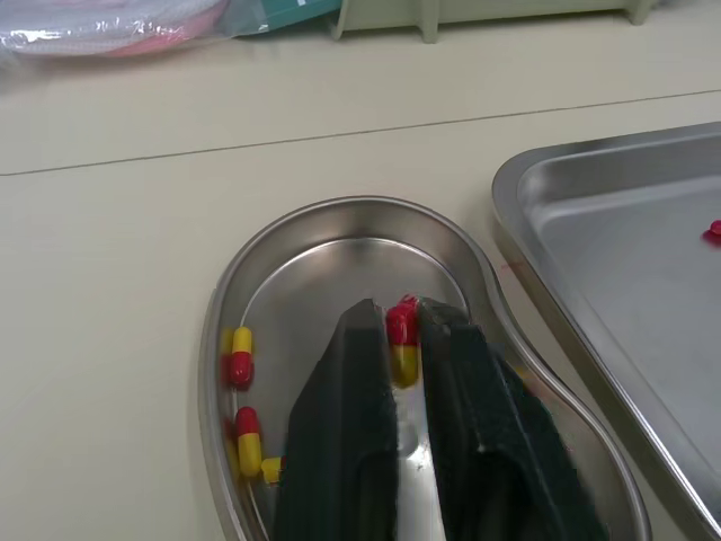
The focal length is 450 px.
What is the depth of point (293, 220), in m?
0.199
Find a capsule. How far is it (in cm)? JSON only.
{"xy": [246, 419], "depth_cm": 14.8}
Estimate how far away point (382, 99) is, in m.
0.301
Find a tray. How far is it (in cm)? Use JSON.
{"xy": [339, 253], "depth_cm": 20.2}
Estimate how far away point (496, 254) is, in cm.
21.2
